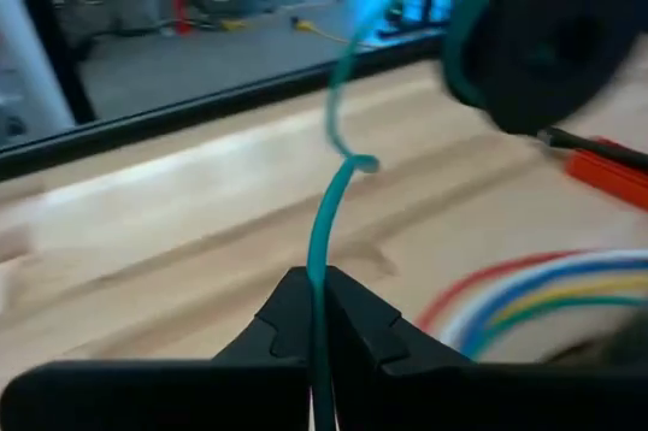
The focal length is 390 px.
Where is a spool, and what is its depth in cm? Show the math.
Pixel: (534, 52)
Opposite edges: (442, 67), (618, 67)
Size in the image = 618 - 442 = 176 px
Physical size: about 6.4 cm
Distance from the camera = focal length * physical size / size in the image = 390 * 6.4 / 176 = 14.2 cm
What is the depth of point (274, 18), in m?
3.054
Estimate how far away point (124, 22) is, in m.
2.974
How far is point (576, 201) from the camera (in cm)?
29.0
